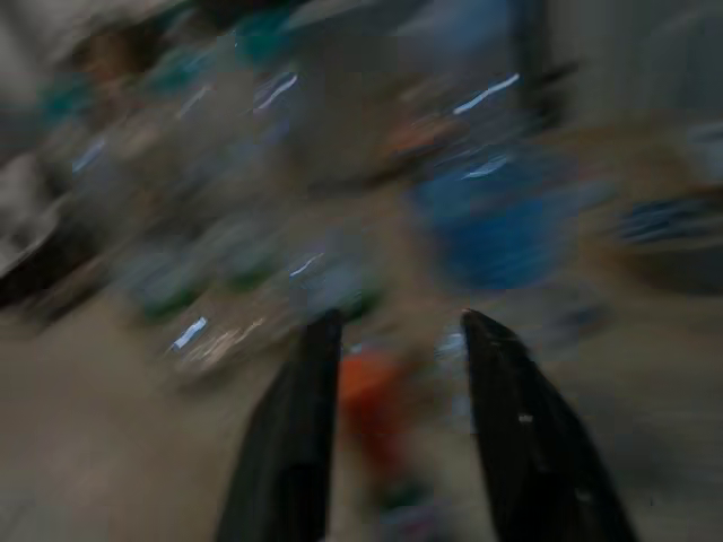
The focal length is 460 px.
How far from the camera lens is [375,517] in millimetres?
217

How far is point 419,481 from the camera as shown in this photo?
0.743 ft

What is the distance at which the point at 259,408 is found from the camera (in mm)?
76

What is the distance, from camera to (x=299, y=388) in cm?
7.7

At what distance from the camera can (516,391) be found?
0.252 ft

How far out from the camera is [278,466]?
66 mm

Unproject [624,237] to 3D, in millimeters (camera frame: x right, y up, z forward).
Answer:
(192, 23, 330)

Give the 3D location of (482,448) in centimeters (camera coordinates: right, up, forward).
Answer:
(2.3, -3.4, 8.6)

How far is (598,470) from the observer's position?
0.066 meters

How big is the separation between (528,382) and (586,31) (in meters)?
0.919

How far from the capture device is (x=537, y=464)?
0.217 feet

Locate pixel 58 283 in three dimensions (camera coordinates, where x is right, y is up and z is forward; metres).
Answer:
(-0.519, -0.025, 0.775)

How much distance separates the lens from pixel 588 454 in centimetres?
6.8

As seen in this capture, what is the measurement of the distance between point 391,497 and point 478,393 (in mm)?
158
